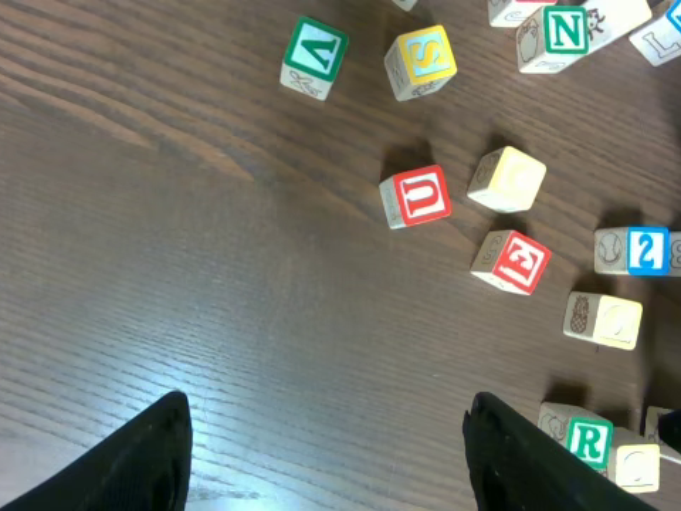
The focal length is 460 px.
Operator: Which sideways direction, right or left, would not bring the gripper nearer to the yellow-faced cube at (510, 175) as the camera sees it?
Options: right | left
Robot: left
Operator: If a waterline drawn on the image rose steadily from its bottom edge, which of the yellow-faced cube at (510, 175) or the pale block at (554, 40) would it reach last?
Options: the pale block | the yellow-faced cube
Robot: the pale block
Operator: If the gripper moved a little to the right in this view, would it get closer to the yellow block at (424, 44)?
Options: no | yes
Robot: yes
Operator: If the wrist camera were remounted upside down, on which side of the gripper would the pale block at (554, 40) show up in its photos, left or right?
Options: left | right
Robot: left
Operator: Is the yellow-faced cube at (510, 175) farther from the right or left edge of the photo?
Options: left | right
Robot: left
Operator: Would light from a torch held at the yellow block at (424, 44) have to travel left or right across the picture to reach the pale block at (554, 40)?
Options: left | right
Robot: right
